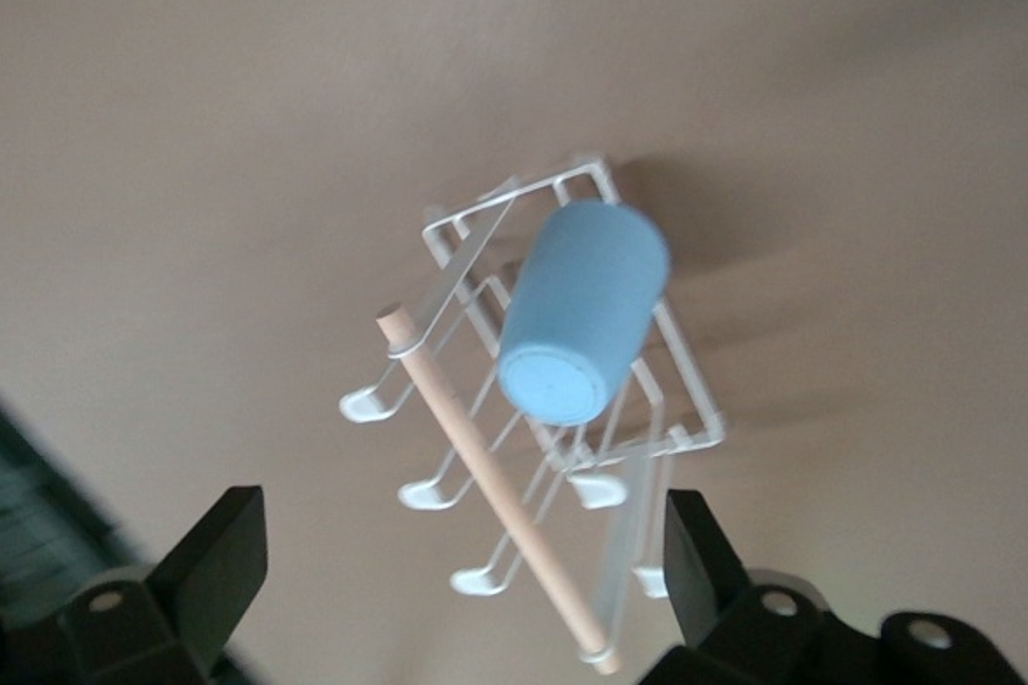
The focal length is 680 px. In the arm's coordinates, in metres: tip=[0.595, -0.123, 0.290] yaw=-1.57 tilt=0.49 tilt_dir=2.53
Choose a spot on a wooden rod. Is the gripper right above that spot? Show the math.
Wooden rod: at (394, 322)
Where the gripper would land: (630, 156)
Offset right in the image ≈ -0.078 m
Offset up in the image ≈ -0.028 m
Image right, in the arm's axes = (cos(yaw), sin(yaw)) = (cos(-1.57), sin(-1.57)) = (0.001, -1.000)
Image up, in the arm's axes = (-sin(yaw), cos(yaw)) = (1.000, 0.001)
Move = offset right × image right + offset up × image up = -0.078 × (0.001, -1.000) + (-0.028) × (1.000, 0.001) = (-0.028, 0.078) m
New position = tip + move = (0.595, -0.123) + (-0.028, 0.078) = (0.567, -0.045) m
Length of the move = √((-0.028)² + 0.078²) = 0.083 m
Lined up (within 0.02 m)? 0.083 ≥ 0.02, so no
